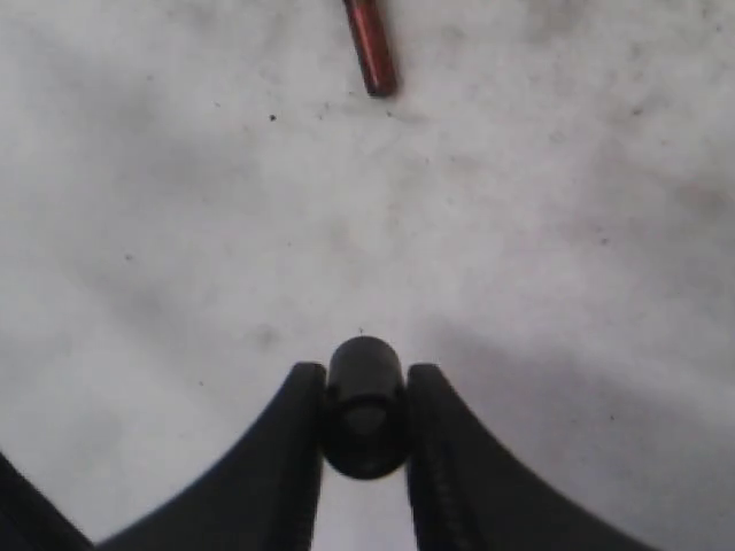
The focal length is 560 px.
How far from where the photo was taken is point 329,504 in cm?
18.6

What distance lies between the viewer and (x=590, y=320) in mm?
153

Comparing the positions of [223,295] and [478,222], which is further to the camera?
[223,295]

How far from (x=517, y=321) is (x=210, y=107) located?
0.12 m

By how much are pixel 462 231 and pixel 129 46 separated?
140mm

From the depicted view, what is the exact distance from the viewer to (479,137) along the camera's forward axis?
0.16m

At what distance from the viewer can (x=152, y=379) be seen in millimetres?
210

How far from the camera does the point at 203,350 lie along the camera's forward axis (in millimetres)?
201

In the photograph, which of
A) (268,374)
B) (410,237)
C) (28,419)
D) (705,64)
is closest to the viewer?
(705,64)

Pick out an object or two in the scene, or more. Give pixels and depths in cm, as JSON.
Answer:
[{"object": "black sleeve", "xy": [364, 412], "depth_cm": 10.6}]

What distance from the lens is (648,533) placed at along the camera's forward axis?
0.15m

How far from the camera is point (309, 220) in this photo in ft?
0.60

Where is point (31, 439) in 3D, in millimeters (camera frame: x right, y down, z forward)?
(-140, 79, 236)

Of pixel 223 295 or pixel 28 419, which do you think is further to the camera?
pixel 28 419

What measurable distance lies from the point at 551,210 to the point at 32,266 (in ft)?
0.66

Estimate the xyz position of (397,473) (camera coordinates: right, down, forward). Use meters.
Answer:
(0.010, 0.070, 0.177)

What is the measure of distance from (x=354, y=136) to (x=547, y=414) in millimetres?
100

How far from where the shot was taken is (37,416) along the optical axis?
23.4 cm
